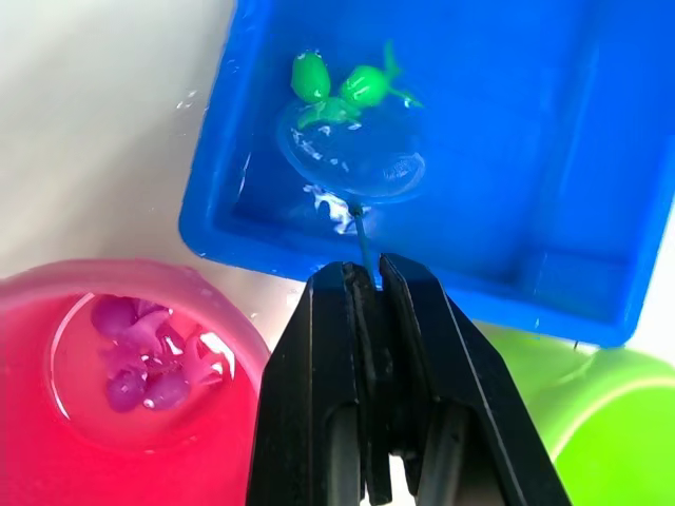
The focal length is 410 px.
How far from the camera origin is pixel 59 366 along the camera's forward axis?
7.13 inches

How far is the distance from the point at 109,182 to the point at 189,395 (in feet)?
0.34

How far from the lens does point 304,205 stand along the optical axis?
0.622 ft

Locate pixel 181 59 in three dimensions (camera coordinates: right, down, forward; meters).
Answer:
(-0.072, -0.089, 0.190)

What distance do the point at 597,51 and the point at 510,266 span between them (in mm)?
128

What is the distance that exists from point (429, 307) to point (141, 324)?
0.508ft

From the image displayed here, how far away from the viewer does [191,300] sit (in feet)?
0.37

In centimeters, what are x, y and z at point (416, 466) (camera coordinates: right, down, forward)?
(1.2, 3.3, 6.2)

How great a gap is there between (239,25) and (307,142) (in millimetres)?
67

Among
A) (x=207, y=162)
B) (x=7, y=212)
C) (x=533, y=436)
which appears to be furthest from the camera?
(x=7, y=212)

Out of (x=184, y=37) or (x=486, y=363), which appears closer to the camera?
(x=486, y=363)

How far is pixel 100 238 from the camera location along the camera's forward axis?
0.18 m

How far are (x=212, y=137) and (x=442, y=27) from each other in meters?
0.14

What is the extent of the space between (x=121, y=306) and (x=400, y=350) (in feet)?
0.52

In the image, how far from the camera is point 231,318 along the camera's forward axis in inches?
4.58

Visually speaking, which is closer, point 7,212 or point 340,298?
point 340,298

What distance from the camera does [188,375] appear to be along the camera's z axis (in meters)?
0.19

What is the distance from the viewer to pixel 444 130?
0.688 ft

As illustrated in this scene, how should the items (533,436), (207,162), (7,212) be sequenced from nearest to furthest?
(533,436)
(207,162)
(7,212)

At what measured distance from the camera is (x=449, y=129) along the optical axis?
211 millimetres

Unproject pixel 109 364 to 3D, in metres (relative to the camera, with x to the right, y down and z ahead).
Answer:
(-0.103, 0.051, 0.184)

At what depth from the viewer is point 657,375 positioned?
16.2 cm

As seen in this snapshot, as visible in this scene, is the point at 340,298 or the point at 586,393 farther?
the point at 586,393
